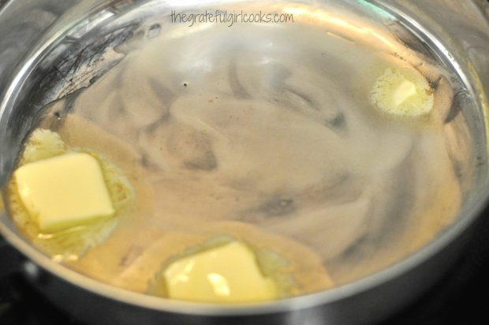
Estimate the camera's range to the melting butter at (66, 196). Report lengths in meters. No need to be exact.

0.40 meters

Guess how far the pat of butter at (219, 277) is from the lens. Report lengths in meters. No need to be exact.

0.36 meters

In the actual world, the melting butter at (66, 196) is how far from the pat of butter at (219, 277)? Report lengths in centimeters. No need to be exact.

7 centimeters

